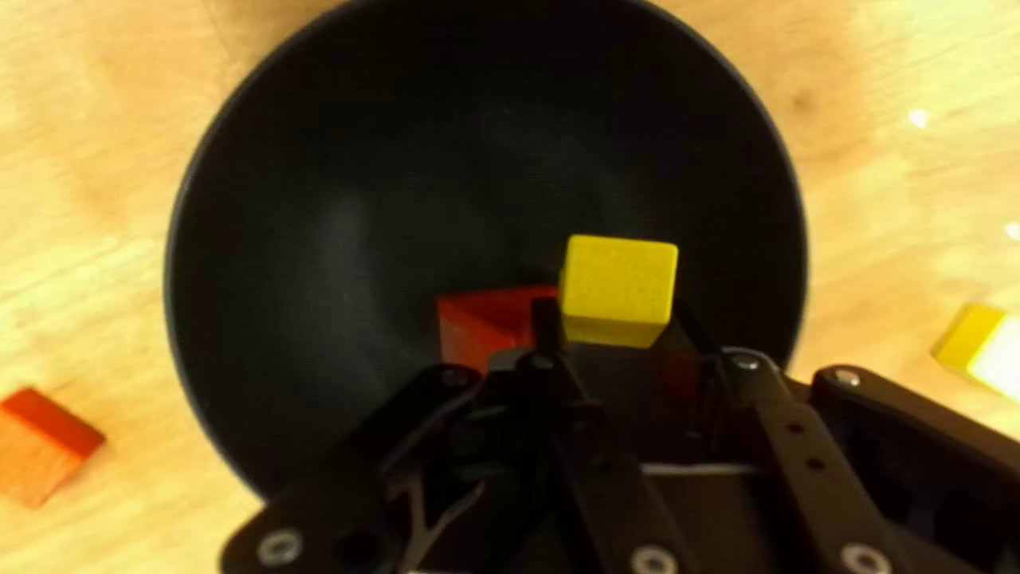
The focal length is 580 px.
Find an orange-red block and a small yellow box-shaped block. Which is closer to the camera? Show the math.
Orange-red block: pixel (48, 441), depth ≈ 20.0 cm
Small yellow box-shaped block: pixel (617, 280), depth ≈ 15.6 cm
Compare the depths: 15.6 < 20.0
Closer: small yellow box-shaped block
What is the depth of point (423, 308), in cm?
21.7
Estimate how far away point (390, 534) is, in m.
0.08
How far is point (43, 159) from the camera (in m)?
0.19
